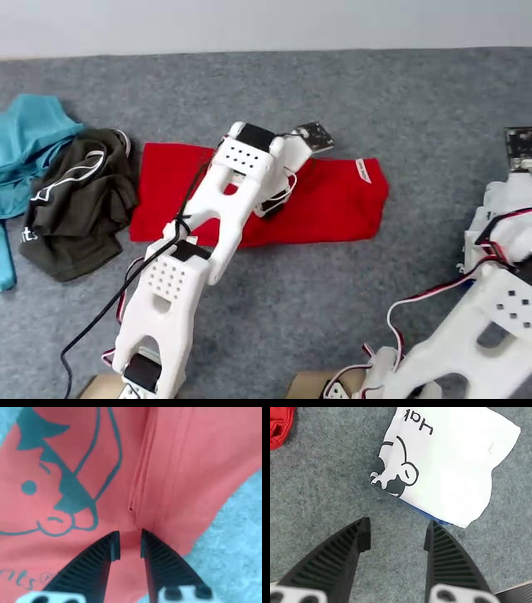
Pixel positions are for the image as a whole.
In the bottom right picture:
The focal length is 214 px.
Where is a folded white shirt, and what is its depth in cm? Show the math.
Location: (452, 461)
Edge pixels: (390, 425), (492, 470)
Size in pixels = √((492 - 390)² + (470 - 425)²) = 111 px
Actual size ≈ 14.0 cm
Distance from the camera = focal length · actual size / size in pixels = 214 · 14.0 / 111 = 27.0 cm
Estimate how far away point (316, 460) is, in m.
0.268
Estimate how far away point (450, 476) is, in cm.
25.5
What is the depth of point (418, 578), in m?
0.296
